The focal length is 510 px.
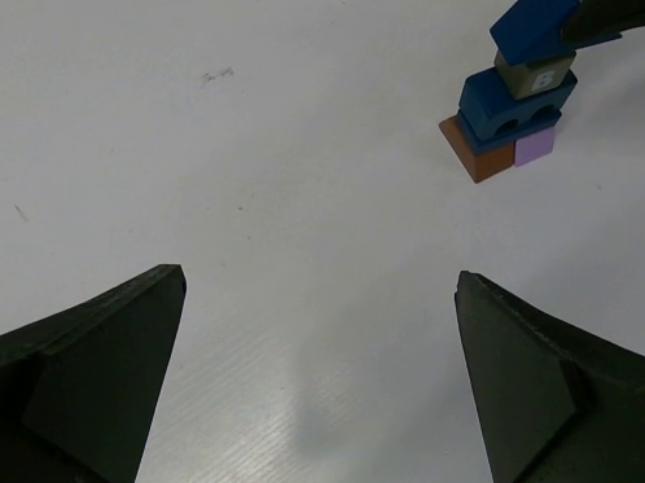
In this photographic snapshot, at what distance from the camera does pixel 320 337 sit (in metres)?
0.321

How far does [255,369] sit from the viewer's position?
318 mm

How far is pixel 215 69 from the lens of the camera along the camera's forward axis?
39.4cm

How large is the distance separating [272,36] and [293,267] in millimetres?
191

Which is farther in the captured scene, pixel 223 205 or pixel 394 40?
pixel 394 40

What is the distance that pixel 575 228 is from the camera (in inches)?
12.97

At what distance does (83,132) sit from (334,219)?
0.205 metres

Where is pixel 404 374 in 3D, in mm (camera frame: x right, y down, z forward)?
(50, 81, 310)

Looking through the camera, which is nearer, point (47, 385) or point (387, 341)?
point (47, 385)

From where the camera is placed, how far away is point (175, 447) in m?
0.308

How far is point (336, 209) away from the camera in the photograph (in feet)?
1.142

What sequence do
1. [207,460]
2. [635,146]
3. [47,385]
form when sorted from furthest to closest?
[635,146]
[207,460]
[47,385]

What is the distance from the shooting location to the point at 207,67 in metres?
0.395

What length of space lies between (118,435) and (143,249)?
0.255 m

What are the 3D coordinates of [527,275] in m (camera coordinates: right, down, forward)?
(0.132, 0.022, 0.323)

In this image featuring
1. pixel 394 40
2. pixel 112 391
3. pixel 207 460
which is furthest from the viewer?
pixel 394 40

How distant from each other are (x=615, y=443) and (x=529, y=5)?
229mm

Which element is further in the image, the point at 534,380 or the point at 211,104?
the point at 211,104

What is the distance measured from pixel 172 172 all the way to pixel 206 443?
0.184 meters

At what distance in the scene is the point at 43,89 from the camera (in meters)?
0.402

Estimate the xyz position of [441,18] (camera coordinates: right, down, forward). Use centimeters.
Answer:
(9.4, -17.6, 39.2)

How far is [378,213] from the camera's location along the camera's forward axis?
1.130 feet

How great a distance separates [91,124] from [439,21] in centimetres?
28.1
